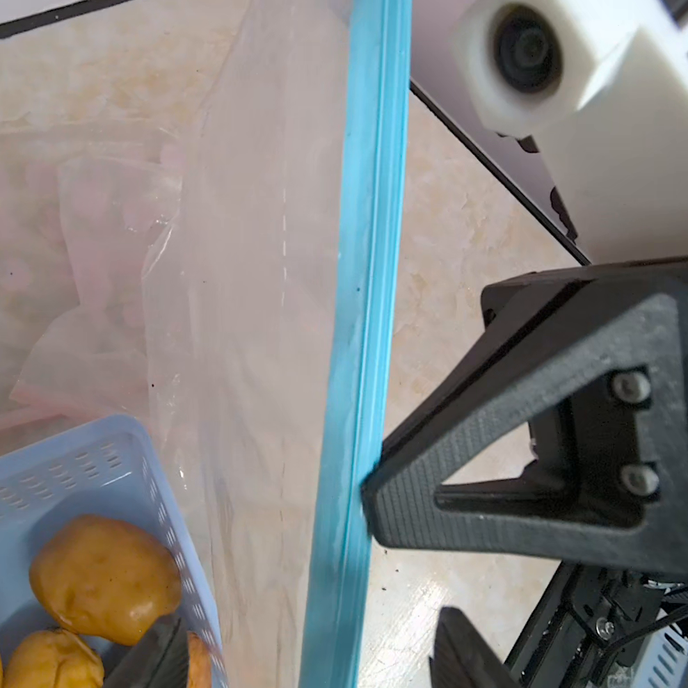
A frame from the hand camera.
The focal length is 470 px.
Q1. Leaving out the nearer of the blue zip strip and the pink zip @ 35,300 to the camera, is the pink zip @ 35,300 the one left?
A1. Yes.

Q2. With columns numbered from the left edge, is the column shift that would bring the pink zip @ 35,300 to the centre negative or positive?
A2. Positive.

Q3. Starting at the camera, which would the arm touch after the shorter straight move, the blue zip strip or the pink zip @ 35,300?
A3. The blue zip strip.

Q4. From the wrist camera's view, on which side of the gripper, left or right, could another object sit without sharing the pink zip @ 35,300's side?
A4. Right.

